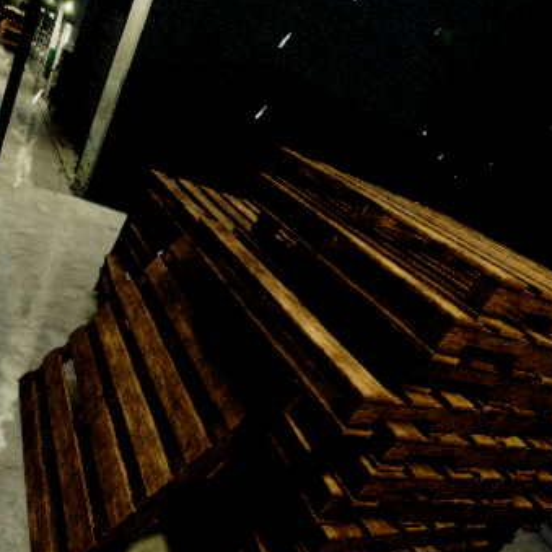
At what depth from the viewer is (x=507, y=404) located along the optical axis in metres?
2.83

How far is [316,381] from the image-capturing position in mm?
2558

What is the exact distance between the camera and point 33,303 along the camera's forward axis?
5.48m

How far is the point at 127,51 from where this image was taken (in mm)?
8846

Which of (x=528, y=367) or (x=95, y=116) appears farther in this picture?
(x=95, y=116)

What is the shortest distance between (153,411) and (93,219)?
5.21 m

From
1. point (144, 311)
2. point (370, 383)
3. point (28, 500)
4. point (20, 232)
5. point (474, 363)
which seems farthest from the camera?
point (20, 232)

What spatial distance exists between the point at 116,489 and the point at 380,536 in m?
1.52

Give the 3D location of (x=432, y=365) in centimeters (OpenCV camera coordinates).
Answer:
(70, 41, 247)

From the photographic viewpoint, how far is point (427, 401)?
2.46 metres

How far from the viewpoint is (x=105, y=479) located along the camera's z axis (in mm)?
3087

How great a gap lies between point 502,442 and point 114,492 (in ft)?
7.28

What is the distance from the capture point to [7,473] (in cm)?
343

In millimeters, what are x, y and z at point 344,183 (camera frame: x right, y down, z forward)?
(382, -537, 3092)

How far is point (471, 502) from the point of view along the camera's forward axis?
125 inches

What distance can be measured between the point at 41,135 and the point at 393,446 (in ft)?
43.1

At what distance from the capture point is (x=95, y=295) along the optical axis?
20.7ft

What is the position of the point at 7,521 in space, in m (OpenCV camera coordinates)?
(-1.70, 1.56, 3.11)

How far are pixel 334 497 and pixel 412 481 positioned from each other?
0.43 metres

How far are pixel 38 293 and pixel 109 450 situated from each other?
10.3 feet

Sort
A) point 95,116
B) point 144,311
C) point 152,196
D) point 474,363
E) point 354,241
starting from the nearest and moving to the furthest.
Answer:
point 474,363 < point 354,241 < point 144,311 < point 152,196 < point 95,116

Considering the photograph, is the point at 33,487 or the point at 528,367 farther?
the point at 33,487

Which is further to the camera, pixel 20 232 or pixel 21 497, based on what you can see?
pixel 20 232
